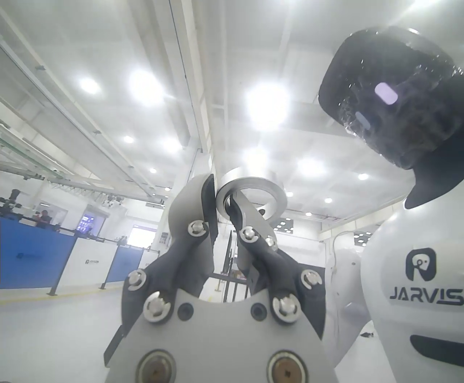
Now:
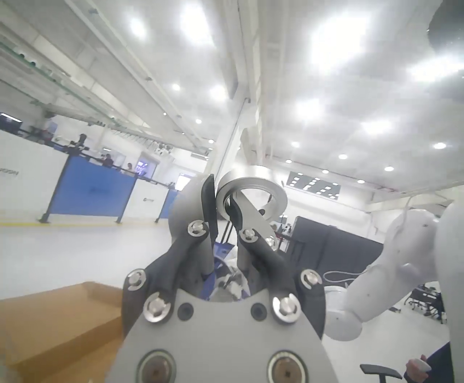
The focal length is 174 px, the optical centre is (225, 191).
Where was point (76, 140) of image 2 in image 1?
[6, 197]
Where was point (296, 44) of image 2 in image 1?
[236, 105]
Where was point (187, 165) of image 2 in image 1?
[142, 216]
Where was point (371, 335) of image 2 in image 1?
[352, 369]
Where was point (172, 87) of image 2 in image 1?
[123, 140]
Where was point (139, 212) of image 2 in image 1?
[80, 278]
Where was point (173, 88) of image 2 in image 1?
[124, 140]
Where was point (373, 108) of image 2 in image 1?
[305, 152]
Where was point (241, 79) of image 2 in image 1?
[192, 132]
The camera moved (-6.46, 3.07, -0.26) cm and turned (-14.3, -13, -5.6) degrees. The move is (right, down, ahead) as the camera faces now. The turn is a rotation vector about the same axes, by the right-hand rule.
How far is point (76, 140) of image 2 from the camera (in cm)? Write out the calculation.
In image 1: (6, 197)
Lens distortion: too large to triangulate
Depth ~ 494.7 cm
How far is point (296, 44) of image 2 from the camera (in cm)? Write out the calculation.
In image 1: (236, 105)
Lens distortion: too large to triangulate
Depth ~ 409.9 cm
